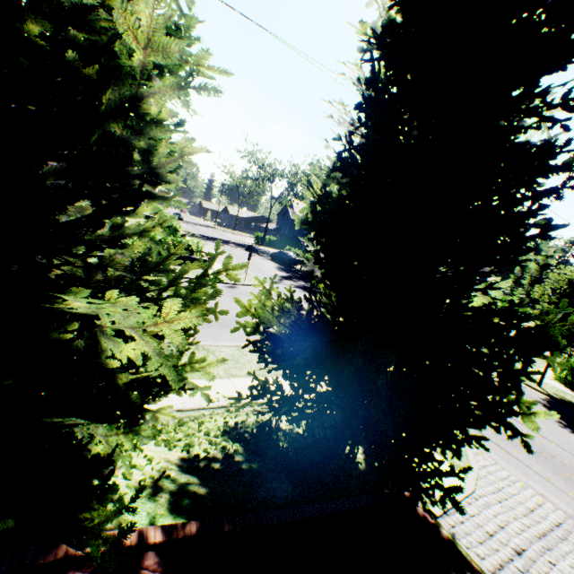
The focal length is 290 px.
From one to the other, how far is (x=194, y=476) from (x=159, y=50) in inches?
195

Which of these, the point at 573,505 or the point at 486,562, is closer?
the point at 486,562

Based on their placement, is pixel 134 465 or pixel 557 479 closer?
pixel 134 465

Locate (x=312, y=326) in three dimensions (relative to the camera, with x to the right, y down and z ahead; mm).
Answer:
(324, 506, 3637)

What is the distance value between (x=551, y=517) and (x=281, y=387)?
20.6 feet

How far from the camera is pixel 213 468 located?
448 centimetres

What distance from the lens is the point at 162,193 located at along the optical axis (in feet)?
9.74

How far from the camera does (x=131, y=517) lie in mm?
3262

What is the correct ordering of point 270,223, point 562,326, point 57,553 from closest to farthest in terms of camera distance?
point 57,553 → point 562,326 → point 270,223

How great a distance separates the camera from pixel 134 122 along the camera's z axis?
10.3ft

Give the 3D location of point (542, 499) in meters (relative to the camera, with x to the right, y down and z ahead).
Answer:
(5.73, 4.76, 6.45)

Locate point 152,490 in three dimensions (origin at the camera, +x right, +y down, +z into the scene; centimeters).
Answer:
(-173, 262, 370)

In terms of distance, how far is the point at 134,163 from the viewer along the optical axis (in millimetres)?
3197

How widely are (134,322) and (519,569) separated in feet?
23.1

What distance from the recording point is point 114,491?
7.01ft

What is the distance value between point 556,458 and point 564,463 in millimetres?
176

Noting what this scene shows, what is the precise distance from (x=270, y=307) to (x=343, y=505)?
3580mm

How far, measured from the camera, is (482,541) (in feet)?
16.5

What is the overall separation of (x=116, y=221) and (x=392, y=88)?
4920 millimetres

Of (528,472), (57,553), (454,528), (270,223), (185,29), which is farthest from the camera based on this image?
(270,223)

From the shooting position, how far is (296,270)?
3425cm

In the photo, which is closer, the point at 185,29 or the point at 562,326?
the point at 185,29

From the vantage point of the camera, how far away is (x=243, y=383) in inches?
305
